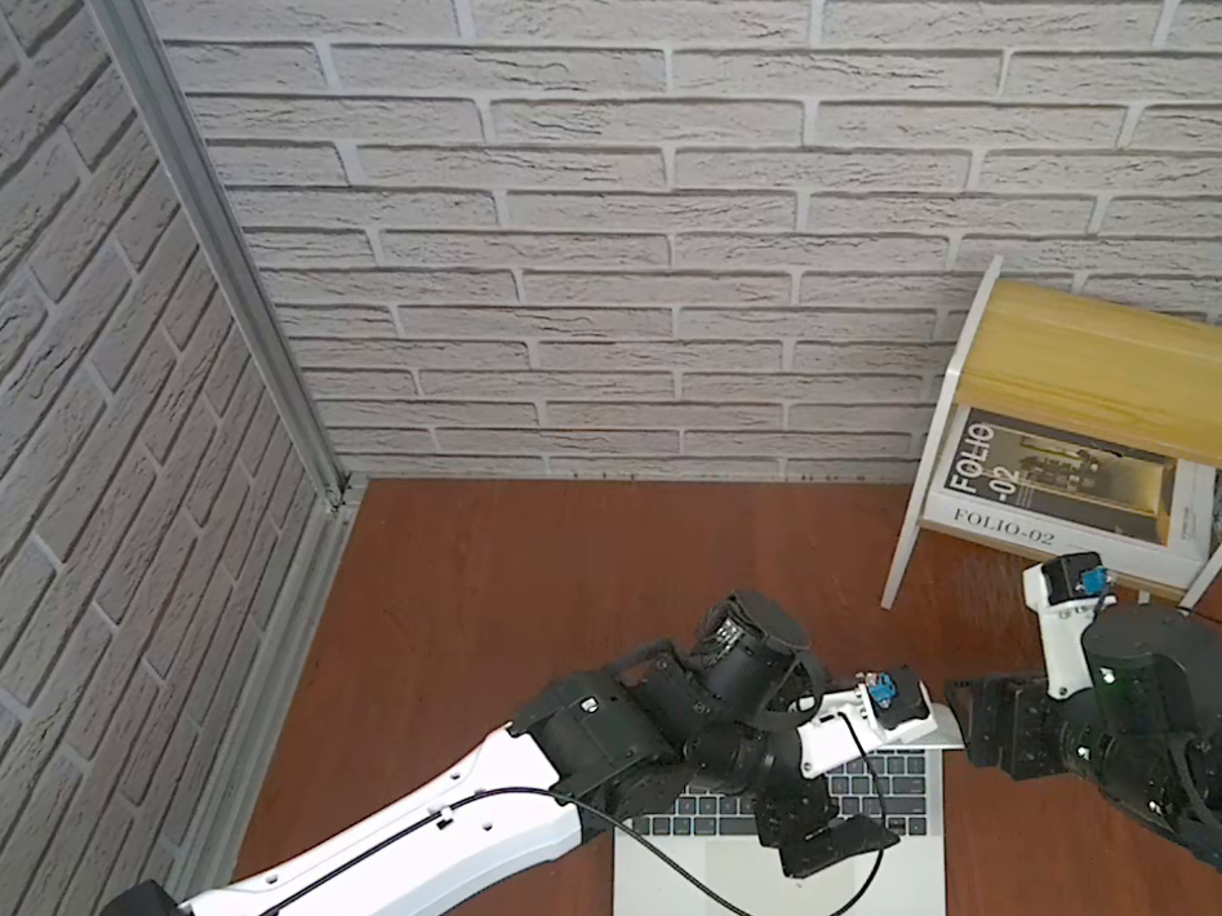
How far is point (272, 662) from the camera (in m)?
1.106
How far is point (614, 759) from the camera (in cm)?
48.8
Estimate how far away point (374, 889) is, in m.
0.437
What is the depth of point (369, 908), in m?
0.431
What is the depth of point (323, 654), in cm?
106.2
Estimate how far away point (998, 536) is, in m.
0.950
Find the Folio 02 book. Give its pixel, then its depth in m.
(1012, 476), 0.962 m
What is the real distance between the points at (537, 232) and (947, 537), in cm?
53.9
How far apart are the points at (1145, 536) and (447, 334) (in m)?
0.797
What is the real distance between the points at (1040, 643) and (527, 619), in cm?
64.2
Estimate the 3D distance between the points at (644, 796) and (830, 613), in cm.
62.6
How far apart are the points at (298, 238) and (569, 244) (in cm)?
28.9
